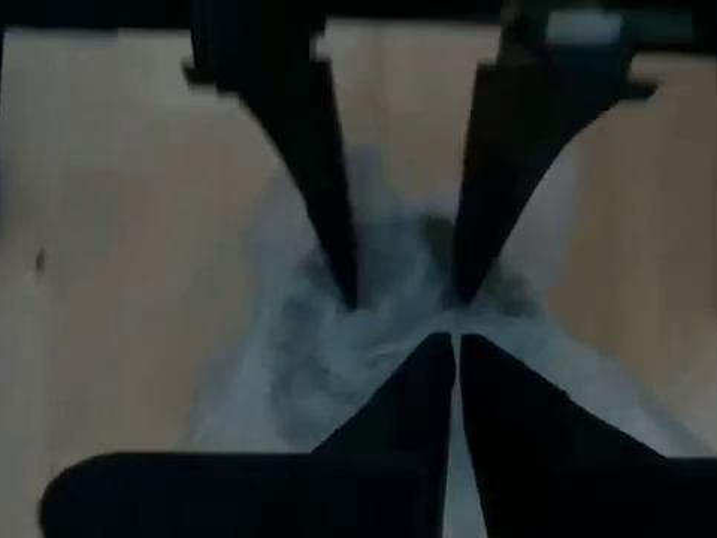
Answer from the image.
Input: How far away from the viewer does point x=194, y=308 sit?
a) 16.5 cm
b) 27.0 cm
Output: b
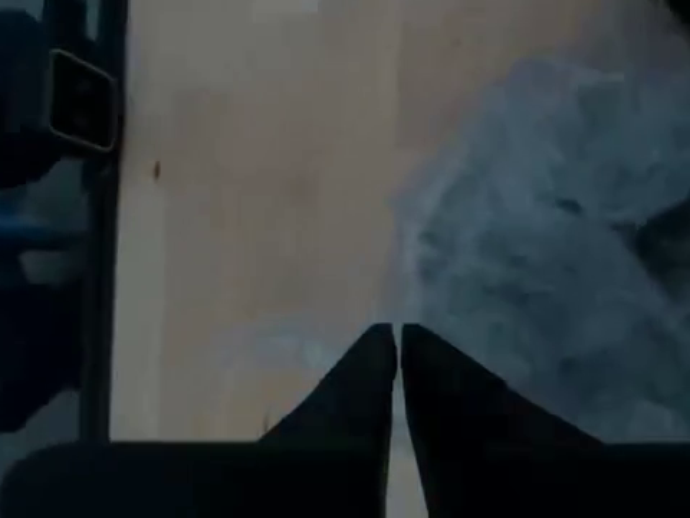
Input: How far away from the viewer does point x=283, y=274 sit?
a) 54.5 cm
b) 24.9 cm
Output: b
